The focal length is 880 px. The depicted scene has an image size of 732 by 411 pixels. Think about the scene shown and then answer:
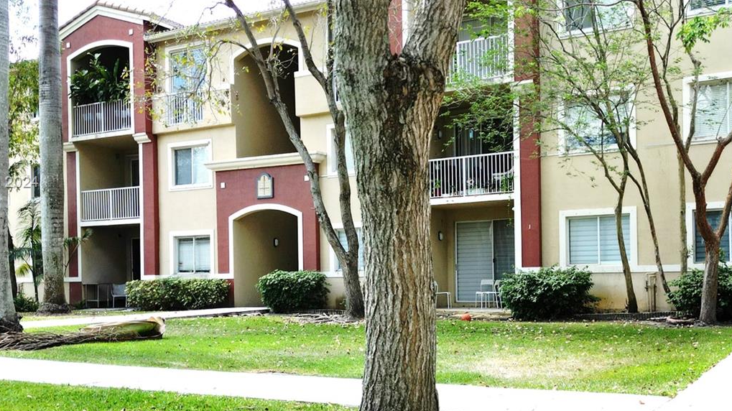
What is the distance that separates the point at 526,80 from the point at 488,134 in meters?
2.11

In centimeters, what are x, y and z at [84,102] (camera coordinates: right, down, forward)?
(-966, -354, 3031)

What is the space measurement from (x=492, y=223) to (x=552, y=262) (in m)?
2.95

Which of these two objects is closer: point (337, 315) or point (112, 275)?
point (337, 315)

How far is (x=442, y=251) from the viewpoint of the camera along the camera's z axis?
24.6m

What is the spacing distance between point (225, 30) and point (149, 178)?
249 inches

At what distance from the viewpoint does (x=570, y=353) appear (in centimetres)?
1289

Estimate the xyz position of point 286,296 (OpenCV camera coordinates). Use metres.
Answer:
(-2.15, 2.45, 23.85)

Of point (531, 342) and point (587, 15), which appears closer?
point (531, 342)

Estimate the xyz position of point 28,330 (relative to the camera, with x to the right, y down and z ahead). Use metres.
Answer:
(-6.07, 2.25, 16.02)

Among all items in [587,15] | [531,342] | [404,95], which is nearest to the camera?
[404,95]

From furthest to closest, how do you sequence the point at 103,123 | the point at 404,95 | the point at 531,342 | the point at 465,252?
the point at 103,123 > the point at 465,252 > the point at 531,342 > the point at 404,95

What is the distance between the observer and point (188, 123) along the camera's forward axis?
88.7 ft

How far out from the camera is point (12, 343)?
14.0m

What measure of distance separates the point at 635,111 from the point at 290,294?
33.2 feet

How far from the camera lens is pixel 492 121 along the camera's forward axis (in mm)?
21428

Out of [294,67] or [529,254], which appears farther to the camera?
[294,67]

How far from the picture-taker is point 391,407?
17.9 feet

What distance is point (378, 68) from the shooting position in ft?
17.4

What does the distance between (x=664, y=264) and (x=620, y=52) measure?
5.03 meters

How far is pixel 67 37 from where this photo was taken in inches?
1179

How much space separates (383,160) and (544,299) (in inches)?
582

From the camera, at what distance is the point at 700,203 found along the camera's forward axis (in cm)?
1610
